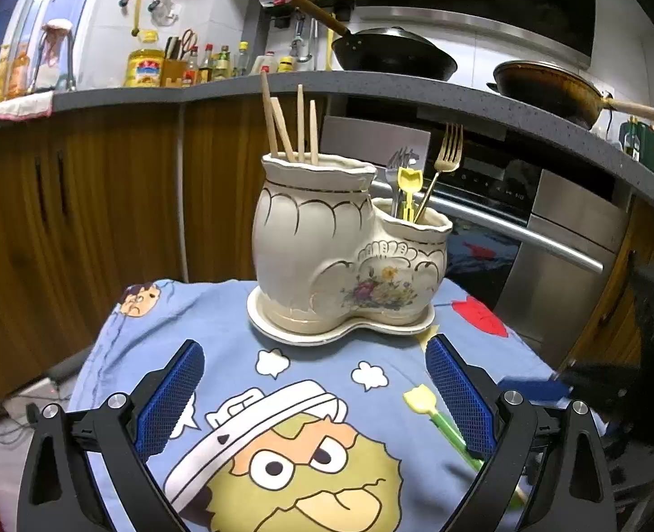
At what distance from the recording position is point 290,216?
0.177 meters

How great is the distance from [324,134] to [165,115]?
49.6cm

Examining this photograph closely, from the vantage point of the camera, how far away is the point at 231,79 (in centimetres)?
49.6

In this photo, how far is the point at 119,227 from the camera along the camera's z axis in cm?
60.3

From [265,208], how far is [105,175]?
2.096ft

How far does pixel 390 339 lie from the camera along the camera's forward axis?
0.856 ft

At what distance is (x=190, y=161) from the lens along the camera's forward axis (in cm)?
69.0

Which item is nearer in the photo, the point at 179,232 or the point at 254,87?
the point at 254,87

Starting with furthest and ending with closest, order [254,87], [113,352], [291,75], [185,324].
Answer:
[254,87] > [291,75] > [185,324] > [113,352]

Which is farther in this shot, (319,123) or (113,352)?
(319,123)

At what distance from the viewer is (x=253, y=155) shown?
578 mm

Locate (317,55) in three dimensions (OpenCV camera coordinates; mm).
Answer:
(-29, -872, 916)

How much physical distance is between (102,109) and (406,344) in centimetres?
78.5

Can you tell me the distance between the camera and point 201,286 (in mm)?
278

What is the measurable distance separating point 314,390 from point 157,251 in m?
0.771

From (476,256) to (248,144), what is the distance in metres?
0.536

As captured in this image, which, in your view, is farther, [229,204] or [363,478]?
[229,204]

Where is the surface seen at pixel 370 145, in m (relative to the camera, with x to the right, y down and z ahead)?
(0.077, -0.210, 0.452)

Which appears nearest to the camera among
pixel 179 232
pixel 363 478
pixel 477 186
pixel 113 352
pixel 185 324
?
pixel 363 478

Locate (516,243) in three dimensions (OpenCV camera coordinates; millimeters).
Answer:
(316, -36, 384)

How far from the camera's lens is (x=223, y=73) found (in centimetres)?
90.9

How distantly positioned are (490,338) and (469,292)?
22.7cm

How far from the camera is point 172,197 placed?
73.9 cm
